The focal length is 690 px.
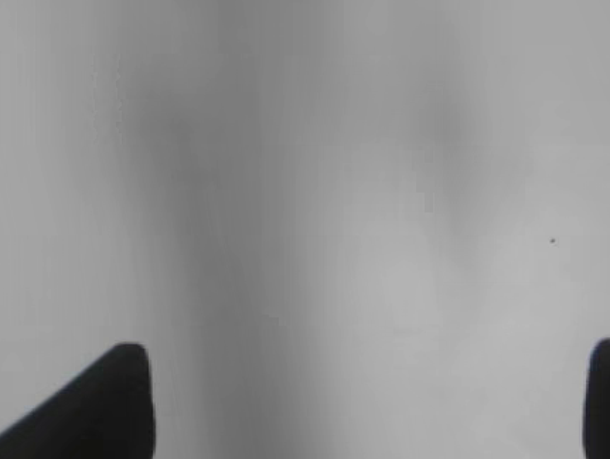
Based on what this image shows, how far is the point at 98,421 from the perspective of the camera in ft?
0.336

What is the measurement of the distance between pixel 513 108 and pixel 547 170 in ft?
0.085

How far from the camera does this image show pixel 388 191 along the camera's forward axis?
0.263 metres

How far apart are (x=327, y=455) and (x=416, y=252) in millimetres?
91

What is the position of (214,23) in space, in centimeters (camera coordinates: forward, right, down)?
(26.6, -3.5, -7.9)

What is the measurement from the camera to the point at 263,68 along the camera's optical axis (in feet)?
0.868

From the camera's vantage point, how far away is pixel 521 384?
0.266 meters

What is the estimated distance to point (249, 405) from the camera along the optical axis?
0.954 ft

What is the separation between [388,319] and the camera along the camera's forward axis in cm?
27.2

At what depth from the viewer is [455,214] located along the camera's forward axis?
0.259 m

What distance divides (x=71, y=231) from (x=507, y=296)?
0.577 feet

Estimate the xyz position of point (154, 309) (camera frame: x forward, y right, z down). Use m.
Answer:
(0.292, -0.061, 0.032)

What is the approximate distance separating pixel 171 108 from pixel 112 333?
9.7 centimetres

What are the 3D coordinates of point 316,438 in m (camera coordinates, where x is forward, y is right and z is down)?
(0.287, 0.005, 0.084)

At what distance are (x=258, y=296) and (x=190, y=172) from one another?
0.185 ft

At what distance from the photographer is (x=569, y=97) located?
24.3 cm

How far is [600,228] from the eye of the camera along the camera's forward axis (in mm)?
249

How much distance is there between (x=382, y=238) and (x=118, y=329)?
0.116 meters
